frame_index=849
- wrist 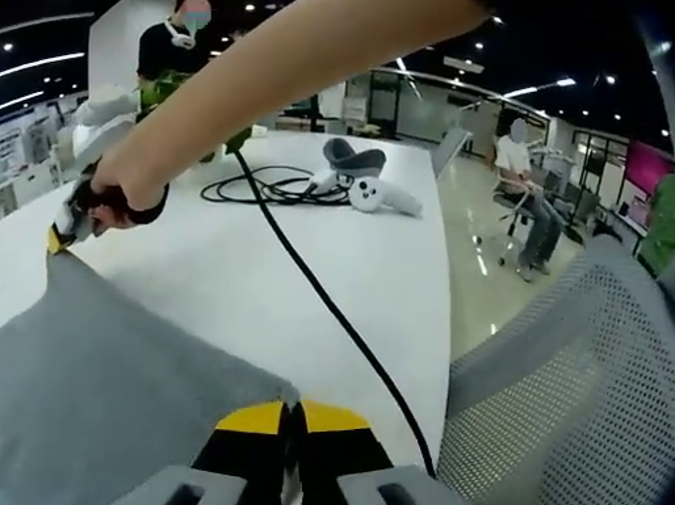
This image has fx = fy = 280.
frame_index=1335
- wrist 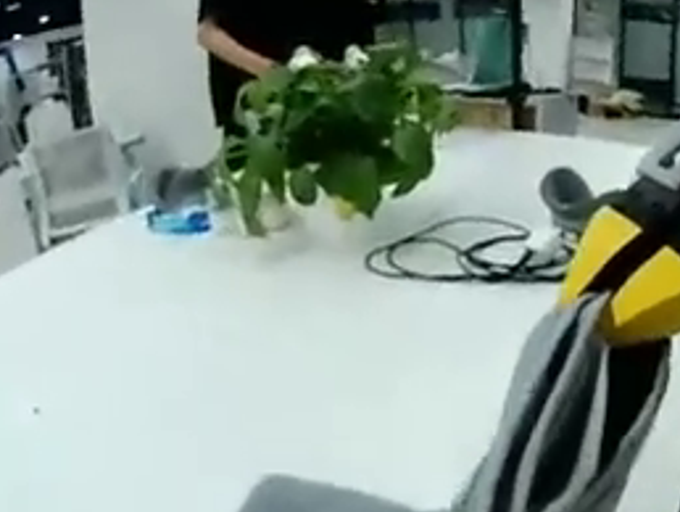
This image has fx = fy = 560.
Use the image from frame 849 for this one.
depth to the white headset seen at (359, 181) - 498 mm
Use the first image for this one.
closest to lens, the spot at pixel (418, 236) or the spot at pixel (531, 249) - the spot at pixel (418, 236)
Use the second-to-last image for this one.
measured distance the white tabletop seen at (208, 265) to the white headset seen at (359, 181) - 310 mm
